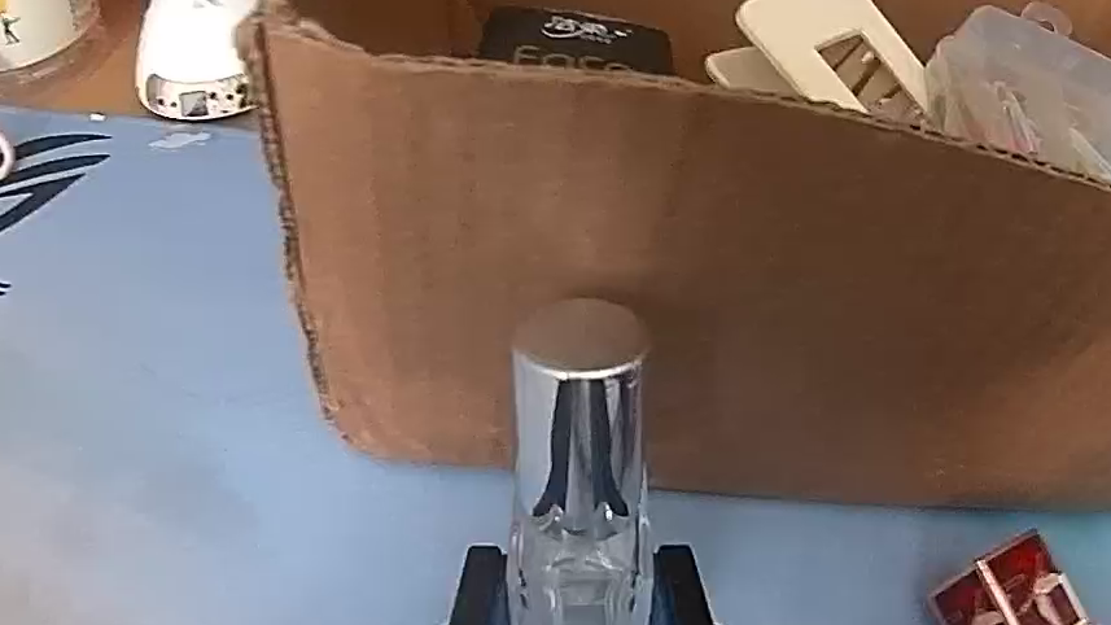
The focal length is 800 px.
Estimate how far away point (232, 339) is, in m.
0.187
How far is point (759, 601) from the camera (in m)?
0.166
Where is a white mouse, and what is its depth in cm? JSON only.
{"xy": [191, 77], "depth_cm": 22.7}
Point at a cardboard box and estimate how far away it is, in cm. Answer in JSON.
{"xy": [875, 310], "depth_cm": 11.6}
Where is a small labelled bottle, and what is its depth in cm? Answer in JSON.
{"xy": [580, 573], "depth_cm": 11.6}
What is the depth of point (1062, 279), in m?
0.106
